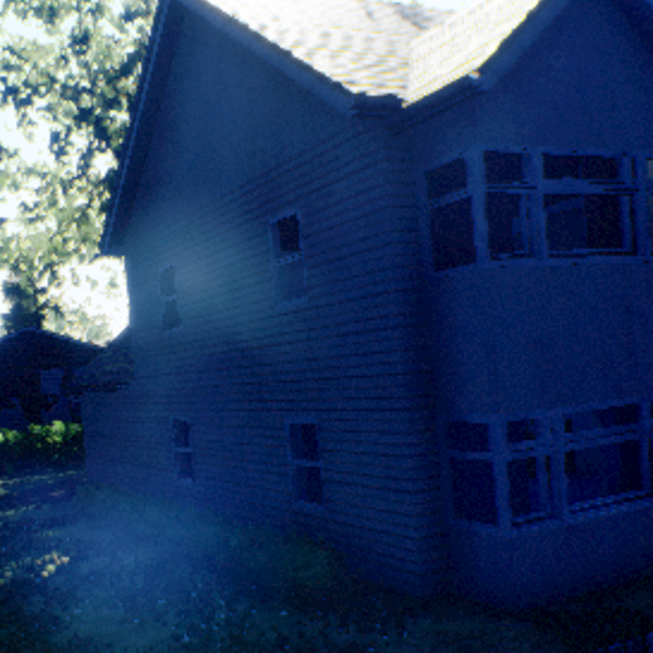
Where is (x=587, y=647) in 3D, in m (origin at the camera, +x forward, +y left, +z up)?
(9.16, -2.83, -3.63)

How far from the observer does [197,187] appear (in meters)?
16.0

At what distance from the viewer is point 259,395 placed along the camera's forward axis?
14350mm

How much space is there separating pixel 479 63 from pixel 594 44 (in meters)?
2.96

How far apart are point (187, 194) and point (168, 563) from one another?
25.3 ft

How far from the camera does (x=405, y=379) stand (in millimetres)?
11220

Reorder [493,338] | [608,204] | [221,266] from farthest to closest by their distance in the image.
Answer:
1. [221,266]
2. [608,204]
3. [493,338]

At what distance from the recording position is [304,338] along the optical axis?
13072mm

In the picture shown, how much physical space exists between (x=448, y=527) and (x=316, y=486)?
2.95m

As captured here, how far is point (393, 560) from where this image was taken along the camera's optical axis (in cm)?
1147

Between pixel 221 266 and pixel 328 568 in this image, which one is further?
pixel 221 266

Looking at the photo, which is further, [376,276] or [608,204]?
[608,204]

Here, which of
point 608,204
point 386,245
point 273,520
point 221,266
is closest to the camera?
point 386,245

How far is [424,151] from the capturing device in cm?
1150

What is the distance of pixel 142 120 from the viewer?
17.0 m

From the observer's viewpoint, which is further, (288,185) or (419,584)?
(288,185)

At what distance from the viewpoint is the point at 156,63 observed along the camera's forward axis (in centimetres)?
1624

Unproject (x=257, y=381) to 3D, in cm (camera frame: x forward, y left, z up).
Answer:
(1440, 136, -105)

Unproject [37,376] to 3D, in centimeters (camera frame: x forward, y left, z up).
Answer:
(3593, 1436, -244)

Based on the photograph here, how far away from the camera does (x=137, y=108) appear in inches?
669

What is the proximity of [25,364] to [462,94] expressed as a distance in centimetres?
3069

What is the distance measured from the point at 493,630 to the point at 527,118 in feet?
21.8

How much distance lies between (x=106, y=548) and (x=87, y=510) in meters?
4.37
